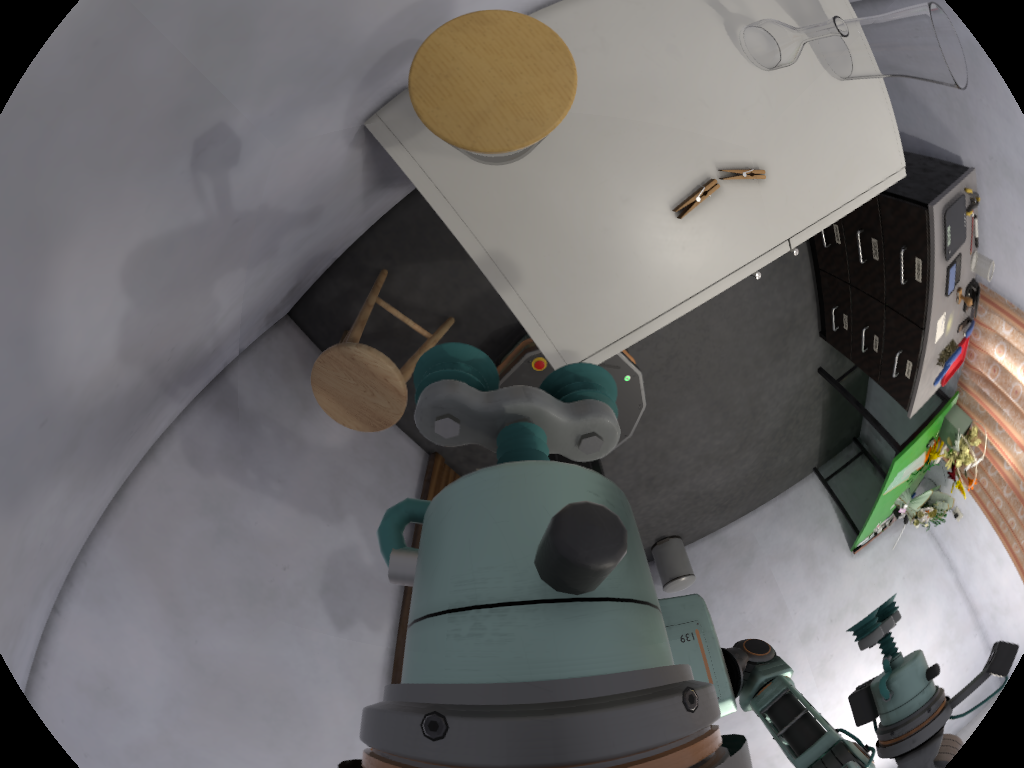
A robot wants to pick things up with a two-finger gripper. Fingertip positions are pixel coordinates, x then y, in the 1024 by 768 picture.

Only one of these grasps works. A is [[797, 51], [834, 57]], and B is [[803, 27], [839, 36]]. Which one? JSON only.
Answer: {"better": "B", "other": "misses"}

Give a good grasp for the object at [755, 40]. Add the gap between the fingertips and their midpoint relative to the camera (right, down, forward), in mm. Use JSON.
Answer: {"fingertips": [[808, 15], [825, 48]], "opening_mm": 39, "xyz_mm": [305, -352, 111]}

